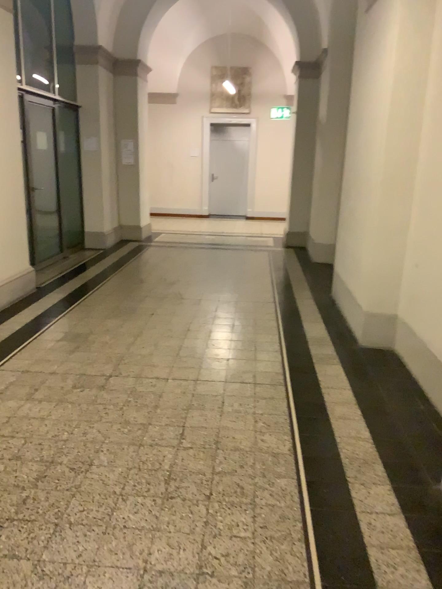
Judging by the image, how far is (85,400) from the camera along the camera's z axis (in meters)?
3.02

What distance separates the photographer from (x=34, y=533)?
1955mm

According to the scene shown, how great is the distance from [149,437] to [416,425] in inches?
60.1

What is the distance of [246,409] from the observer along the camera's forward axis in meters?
2.97

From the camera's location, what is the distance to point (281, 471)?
7.80 ft

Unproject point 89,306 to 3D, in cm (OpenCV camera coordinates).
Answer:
(-129, 18, 487)

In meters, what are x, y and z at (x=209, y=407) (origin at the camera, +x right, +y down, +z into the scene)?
(-0.06, 0.72, 2.98)

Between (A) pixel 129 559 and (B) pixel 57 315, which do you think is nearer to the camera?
(A) pixel 129 559

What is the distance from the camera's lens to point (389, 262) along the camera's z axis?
3809 mm

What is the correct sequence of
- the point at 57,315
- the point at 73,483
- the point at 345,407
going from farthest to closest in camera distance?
the point at 57,315 > the point at 345,407 > the point at 73,483

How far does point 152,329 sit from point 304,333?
4.35 ft

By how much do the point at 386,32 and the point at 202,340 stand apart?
107 inches

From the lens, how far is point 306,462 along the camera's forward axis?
8.09 ft

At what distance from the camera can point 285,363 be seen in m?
3.65

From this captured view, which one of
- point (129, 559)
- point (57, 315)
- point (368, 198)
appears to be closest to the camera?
point (129, 559)

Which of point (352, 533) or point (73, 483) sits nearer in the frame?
point (352, 533)

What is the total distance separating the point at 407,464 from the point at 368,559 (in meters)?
0.71

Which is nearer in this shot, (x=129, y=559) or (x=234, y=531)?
(x=129, y=559)

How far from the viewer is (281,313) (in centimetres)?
481

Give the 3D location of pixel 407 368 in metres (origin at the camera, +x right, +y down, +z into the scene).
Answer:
(1.36, 0.58, 3.58)

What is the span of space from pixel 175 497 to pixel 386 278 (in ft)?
8.06

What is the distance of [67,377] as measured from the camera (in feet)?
10.9

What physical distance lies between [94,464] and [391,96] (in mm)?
3151
